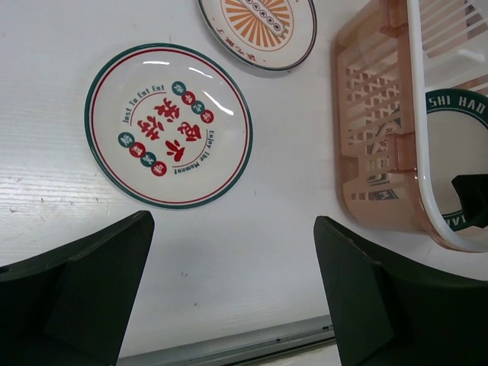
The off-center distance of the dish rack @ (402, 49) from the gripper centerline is 196 mm to the right.
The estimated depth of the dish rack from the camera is 360 mm.
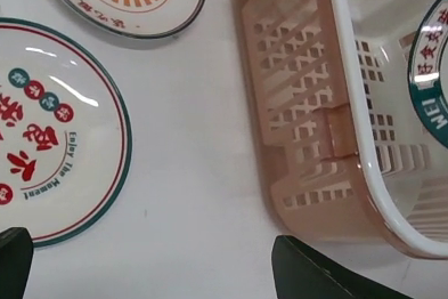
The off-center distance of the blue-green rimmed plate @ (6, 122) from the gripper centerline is 135 mm to the left.
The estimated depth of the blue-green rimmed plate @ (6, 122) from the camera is 386 mm.
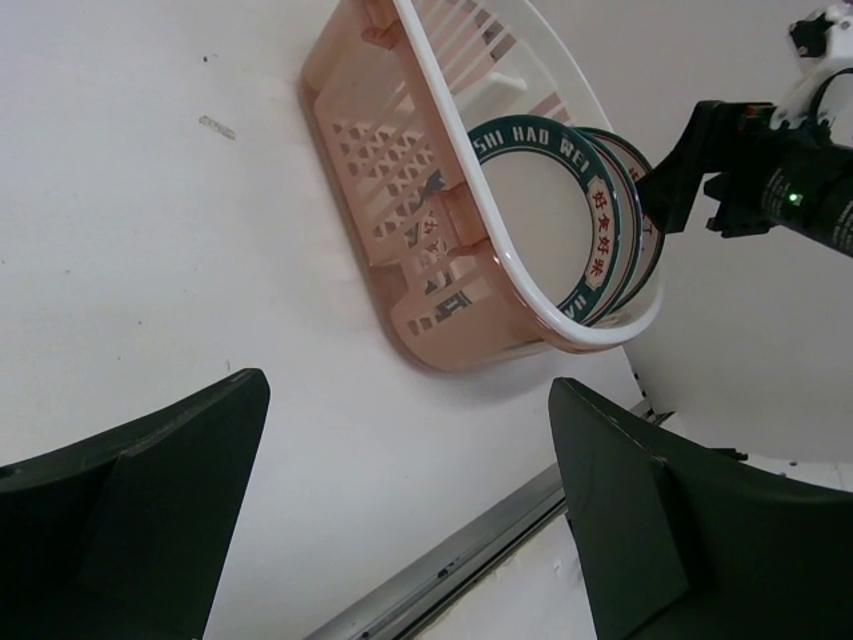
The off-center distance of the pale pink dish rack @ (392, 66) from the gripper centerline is 23 mm to the left.
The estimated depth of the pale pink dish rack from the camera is 399 mm.
